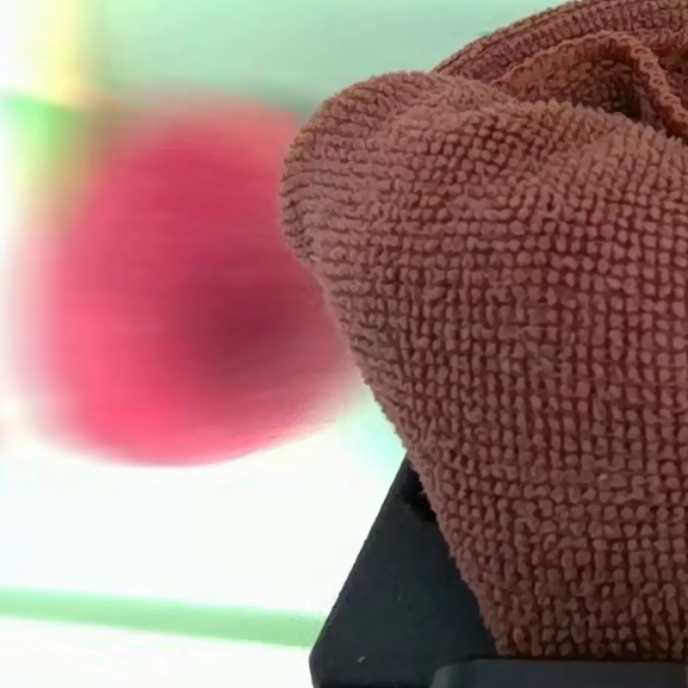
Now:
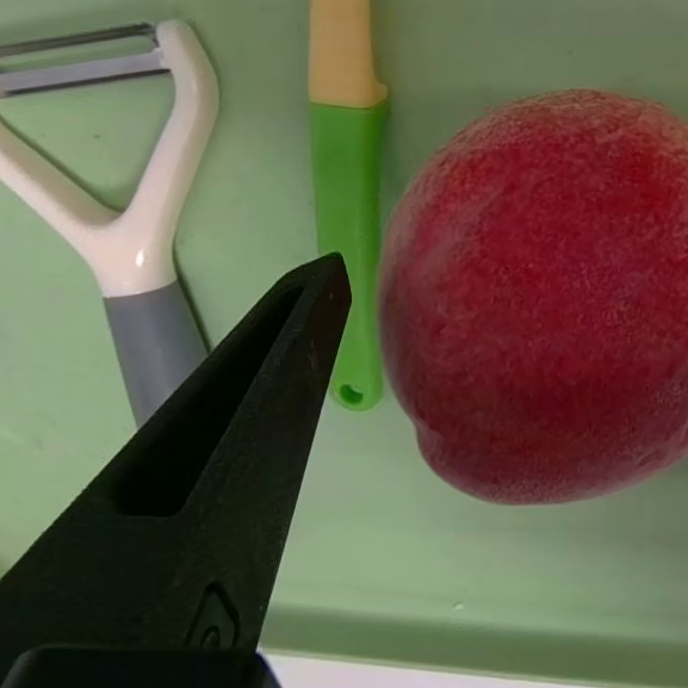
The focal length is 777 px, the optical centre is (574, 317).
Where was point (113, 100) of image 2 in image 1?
out of view
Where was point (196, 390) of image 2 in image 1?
on the gripper
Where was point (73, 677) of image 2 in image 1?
on the gripper
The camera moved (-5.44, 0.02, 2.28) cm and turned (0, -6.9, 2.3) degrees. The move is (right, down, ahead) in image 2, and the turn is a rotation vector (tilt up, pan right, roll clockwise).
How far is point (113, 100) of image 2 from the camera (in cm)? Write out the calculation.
Match in image 1: out of view, so can't triangulate
Estimated depth ≈ 17.7 cm
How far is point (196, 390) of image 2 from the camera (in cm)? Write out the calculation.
Match in image 1: it moves with the camera, so can't triangulate
Estimated depth ≈ 8.7 cm
